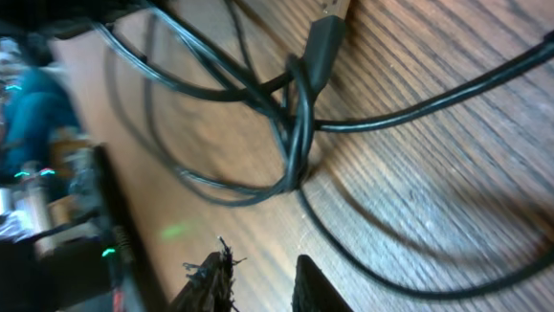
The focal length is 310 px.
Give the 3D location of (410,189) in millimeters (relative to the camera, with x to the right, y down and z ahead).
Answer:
(50, 13, 118)

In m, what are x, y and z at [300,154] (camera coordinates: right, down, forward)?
(0.010, -0.001, 0.132)

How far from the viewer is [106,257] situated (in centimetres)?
31.6

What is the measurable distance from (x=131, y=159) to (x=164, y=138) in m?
0.095

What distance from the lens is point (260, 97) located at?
136mm

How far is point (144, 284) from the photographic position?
317mm

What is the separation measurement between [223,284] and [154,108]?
232 mm

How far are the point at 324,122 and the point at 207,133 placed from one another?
4.09 inches

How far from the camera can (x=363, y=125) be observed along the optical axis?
0.412 ft

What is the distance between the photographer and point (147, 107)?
28.3 centimetres

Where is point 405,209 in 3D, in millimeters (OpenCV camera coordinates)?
(49, 20, 121)

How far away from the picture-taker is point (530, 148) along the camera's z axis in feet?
0.299

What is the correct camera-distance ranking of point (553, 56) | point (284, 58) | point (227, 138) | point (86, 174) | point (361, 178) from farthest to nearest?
1. point (86, 174)
2. point (227, 138)
3. point (284, 58)
4. point (361, 178)
5. point (553, 56)

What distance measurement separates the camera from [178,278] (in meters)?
0.288

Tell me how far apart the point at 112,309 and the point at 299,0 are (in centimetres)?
38.4

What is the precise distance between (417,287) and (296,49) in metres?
0.114

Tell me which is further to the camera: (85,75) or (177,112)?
(85,75)

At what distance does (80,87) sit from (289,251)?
0.451m

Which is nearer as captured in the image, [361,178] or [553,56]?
[553,56]

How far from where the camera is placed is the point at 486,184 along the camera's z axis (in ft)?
0.328

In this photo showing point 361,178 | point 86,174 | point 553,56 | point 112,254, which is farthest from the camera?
point 86,174

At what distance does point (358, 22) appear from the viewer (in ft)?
0.403

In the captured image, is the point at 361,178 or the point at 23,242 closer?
the point at 361,178
